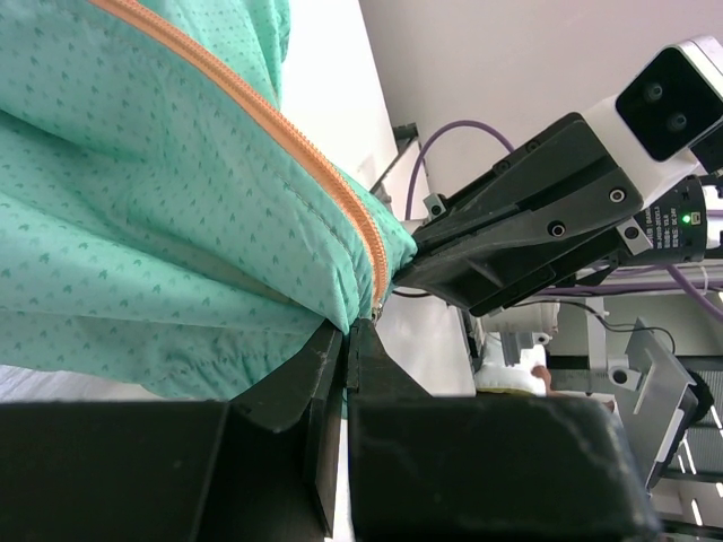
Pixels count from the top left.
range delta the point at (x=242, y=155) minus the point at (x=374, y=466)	3.9 inches
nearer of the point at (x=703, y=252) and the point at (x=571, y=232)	the point at (x=571, y=232)
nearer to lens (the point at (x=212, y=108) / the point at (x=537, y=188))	the point at (x=212, y=108)
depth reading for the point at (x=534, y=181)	8.3 inches
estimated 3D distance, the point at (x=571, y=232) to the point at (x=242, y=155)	5.8 inches
